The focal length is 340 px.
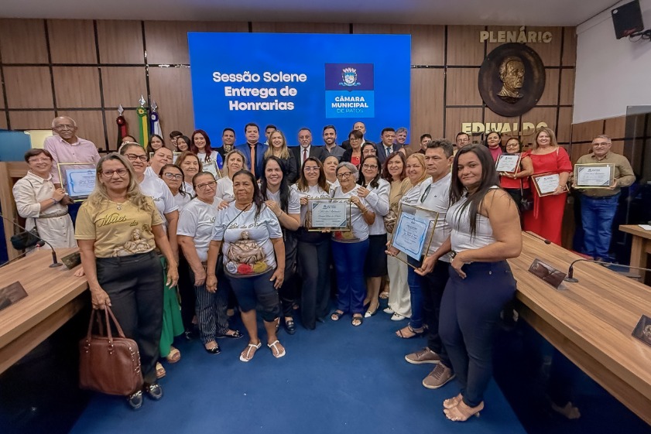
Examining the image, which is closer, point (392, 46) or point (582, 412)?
point (582, 412)

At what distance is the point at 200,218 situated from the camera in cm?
257

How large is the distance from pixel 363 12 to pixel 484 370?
575cm

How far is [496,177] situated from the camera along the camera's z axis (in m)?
1.68

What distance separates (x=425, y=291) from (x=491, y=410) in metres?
0.80

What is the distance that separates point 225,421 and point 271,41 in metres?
5.62

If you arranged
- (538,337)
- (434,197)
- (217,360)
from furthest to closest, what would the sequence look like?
(217,360) → (434,197) → (538,337)

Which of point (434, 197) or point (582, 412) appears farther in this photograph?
point (434, 197)

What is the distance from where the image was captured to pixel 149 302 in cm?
220

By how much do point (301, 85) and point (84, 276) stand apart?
4.81 m

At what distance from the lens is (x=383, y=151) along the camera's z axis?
468 cm

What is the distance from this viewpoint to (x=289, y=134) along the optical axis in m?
6.07

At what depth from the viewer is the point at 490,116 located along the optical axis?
6605 millimetres

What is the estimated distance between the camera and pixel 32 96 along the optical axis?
19.0ft

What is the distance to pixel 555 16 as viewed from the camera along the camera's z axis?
19.7 feet

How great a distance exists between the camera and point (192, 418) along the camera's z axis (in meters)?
2.06

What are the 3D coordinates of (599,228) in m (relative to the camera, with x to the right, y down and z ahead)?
(3.70, 0.16, 4.59)

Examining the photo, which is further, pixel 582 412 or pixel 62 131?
pixel 62 131

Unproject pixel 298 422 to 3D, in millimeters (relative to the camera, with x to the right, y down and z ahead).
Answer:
(-160, 1218, 2010)

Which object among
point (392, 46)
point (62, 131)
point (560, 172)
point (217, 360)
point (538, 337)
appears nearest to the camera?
point (538, 337)

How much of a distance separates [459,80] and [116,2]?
231 inches

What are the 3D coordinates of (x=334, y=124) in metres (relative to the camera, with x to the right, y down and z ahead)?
(0.17, -1.65, 6.04)

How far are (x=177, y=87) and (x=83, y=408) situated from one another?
5.34 meters
